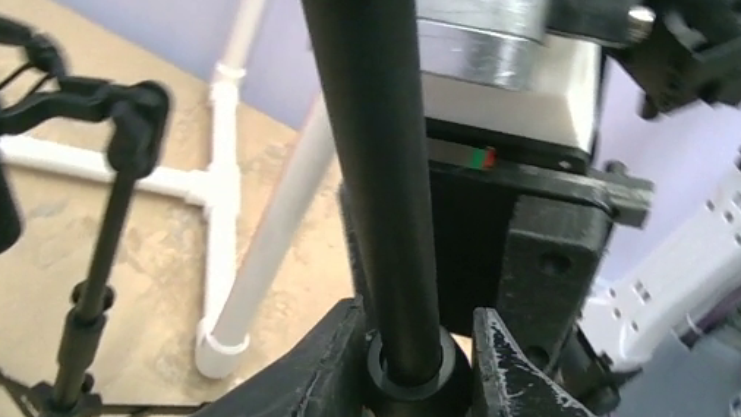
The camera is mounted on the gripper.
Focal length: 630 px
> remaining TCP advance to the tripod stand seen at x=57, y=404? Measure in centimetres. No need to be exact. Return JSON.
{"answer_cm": 8}
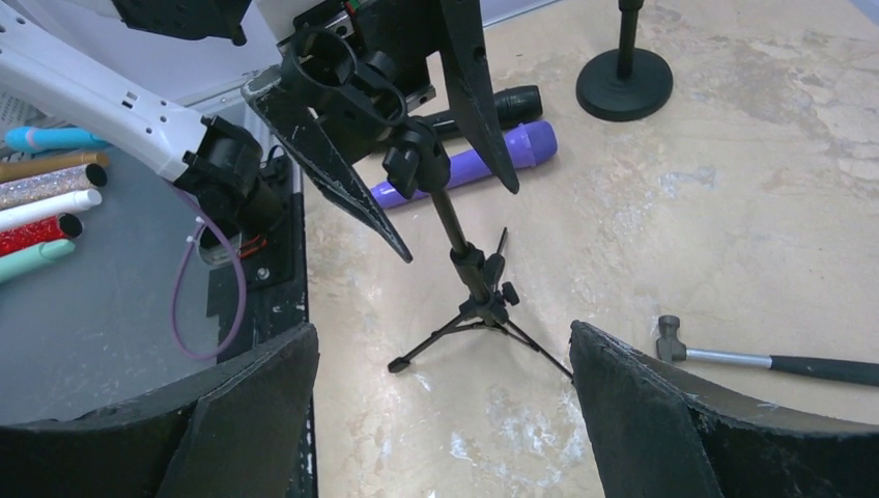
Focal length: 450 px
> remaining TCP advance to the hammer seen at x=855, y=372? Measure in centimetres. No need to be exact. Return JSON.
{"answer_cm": 9}
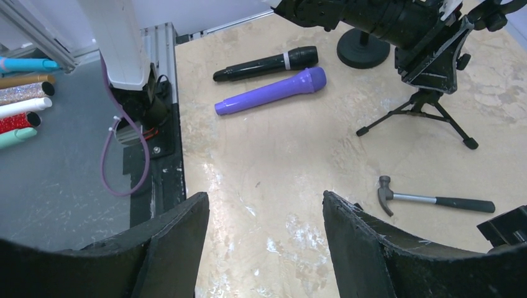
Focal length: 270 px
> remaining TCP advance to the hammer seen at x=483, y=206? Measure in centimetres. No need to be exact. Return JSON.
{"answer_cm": 13}
